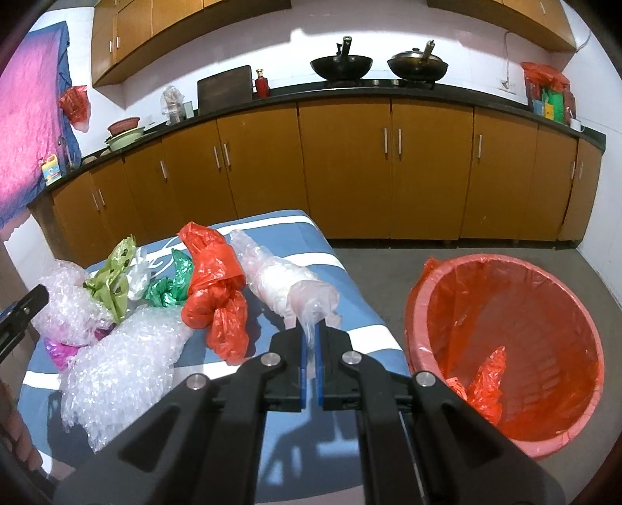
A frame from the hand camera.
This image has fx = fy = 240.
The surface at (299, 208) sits 1100 mm from the camera.
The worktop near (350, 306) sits 232 mm from the camera.
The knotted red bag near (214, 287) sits 174 mm from the camera.
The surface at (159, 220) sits 1273 mm from the camera.
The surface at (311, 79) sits 1180 mm from the camera.
